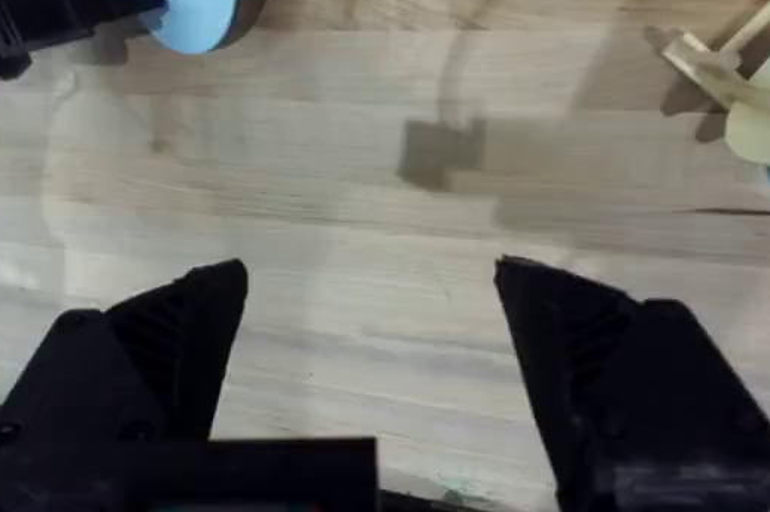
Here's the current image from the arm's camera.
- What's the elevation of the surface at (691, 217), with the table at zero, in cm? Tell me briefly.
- It's 0.0 cm up.
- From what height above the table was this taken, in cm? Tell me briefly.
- The camera is at 36.1 cm.
